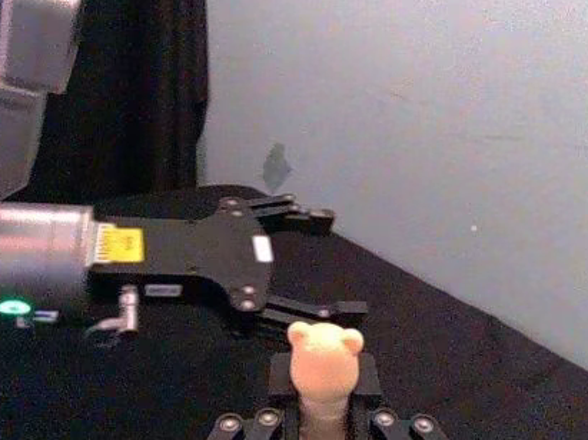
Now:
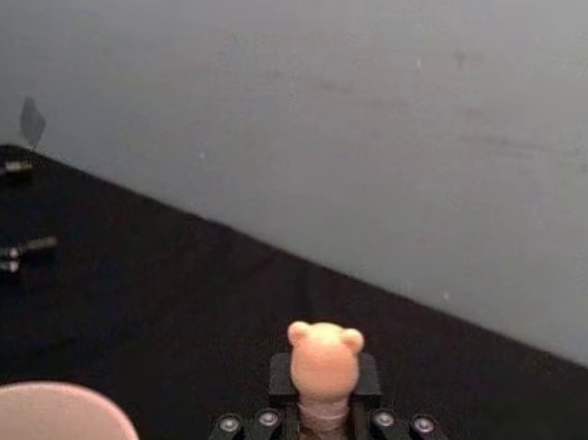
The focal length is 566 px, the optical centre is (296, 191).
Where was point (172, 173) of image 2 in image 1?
[428, 242]
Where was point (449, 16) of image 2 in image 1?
out of view
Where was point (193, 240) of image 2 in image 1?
[453, 324]
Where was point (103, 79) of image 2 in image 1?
[367, 132]
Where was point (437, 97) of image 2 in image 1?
out of view
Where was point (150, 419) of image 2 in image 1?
out of view
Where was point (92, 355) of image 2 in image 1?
out of view
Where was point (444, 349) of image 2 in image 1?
out of view
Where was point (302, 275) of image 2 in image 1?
out of view
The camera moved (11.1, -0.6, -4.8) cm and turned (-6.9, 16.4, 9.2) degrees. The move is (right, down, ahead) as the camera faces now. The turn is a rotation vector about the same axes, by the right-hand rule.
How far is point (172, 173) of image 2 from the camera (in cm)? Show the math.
In image 1: (428, 242)
Lens distortion: small
Without the rotation = (428, 242) rotated by (6.9, -16.4, -9.2) degrees = (265, 165)
Disparity in x = 265 - 172 = 93 px
Pixels from centre = 265 - 296 = -31 px
Depth = (focal length × move right - pixels from centre × move ahead) / disparity = (566 × 11.1 - (-31) × (-4.8)) / 93 = (6282.6 - 148.8) / 93 = 6133.8 / 93 = 66.0 cm
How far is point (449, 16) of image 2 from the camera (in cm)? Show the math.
In image 1: out of view, so can't triangulate
Depth ≈ 41.3 cm
